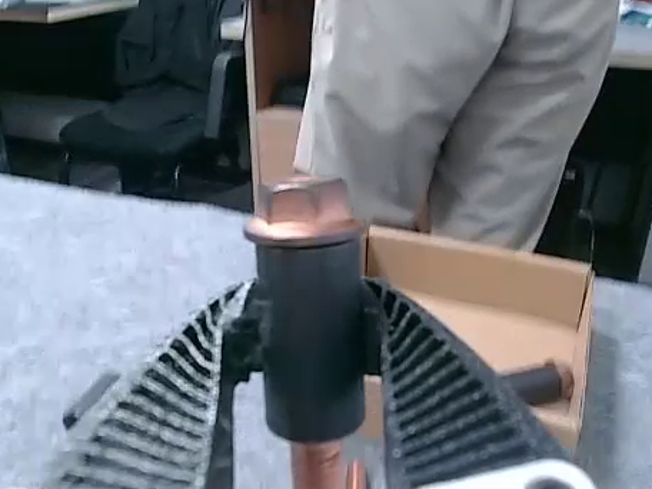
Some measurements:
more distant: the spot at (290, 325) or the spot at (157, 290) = the spot at (157, 290)
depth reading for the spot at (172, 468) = 0.085 metres
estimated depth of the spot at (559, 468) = 0.080 metres
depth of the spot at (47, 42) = 2.144 metres
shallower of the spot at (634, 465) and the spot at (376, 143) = the spot at (634, 465)
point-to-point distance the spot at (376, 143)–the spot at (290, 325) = 0.596 metres
